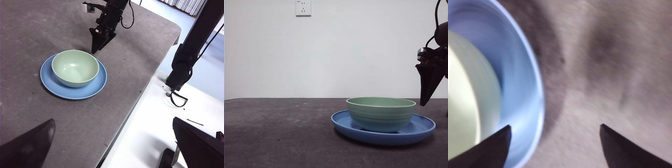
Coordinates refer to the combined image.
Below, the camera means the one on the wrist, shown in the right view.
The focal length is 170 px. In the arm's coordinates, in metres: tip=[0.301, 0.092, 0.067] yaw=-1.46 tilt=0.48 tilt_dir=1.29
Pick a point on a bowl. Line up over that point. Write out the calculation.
Bowl: at (454, 94)
Where the gripper would land: (575, 112)
Error right in the picture ≈ -0.149 m
Error up in the picture ≈ 0.006 m
Picture right, in the arm's axes = (cos(yaw), sin(yaw)) = (cos(-1.46), sin(-1.46)) = (0.111, -0.994)
Picture up, in the arm's axes = (-sin(yaw), cos(yaw)) = (0.994, 0.111)
Move = error right × picture right + error up × picture up = -0.149 × (0.111, -0.994) + 0.006 × (0.994, 0.111) = (-0.011, 0.149) m
Target = tip + move = (0.301, 0.092) + (-0.011, 0.149) = (0.290, 0.241) m
Distance to move = √((-0.011)² + 0.149²) = 0.149 m
Lined up already (within 0.02 m)? 0.149 ≥ 0.02, so no
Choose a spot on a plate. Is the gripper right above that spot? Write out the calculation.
Plate: at (522, 94)
Where the gripper would land: (575, 112)
Error right in the picture ≈ -0.056 m
Error up in the picture ≈ 0.013 m
Picture right, in the arm's axes = (cos(yaw), sin(yaw)) = (cos(-1.46), sin(-1.46)) = (0.111, -0.994)
Picture up, in the arm's axes = (-sin(yaw), cos(yaw)) = (0.994, 0.111)
Move = error right × picture right + error up × picture up = -0.056 × (0.111, -0.994) + 0.013 × (0.994, 0.111) = (0.007, 0.057) m
Target = tip + move = (0.301, 0.092) + (0.007, 0.057) = (0.308, 0.149) m
Distance to move = √(0.007² + 0.057²) = 0.057 m
Lined up (within 0.02 m)? 0.057 ≥ 0.02, so no
